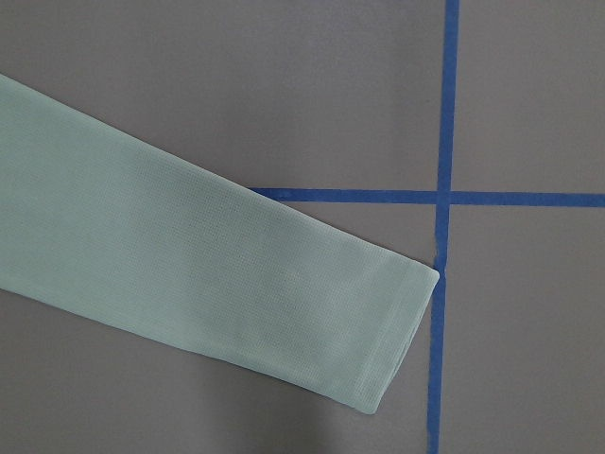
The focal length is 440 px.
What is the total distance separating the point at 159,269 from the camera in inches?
13.75

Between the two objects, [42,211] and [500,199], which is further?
[42,211]

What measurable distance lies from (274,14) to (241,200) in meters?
0.142

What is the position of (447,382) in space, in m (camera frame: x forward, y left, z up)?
(0.339, -0.112, -0.122)

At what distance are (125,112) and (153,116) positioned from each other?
23mm

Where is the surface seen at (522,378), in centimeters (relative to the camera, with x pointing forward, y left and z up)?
(33.5, -16.8, -11.8)

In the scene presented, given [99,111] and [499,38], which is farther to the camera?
[99,111]

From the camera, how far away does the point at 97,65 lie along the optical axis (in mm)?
343

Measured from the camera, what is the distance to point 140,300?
13.85 inches

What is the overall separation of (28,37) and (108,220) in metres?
0.158

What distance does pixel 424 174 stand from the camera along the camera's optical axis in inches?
12.98

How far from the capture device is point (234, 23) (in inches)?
13.11

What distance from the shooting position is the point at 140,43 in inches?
13.35

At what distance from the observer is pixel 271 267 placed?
343 millimetres

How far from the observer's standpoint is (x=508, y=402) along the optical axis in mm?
337

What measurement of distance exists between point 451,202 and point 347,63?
0.131 m

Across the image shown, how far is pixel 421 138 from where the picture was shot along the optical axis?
1.077ft

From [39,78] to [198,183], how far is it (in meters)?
0.154

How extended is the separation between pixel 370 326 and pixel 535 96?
0.692 feet

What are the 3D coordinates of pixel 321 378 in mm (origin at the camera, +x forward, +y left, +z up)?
(346, -14, -121)

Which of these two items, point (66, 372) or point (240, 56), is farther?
point (66, 372)
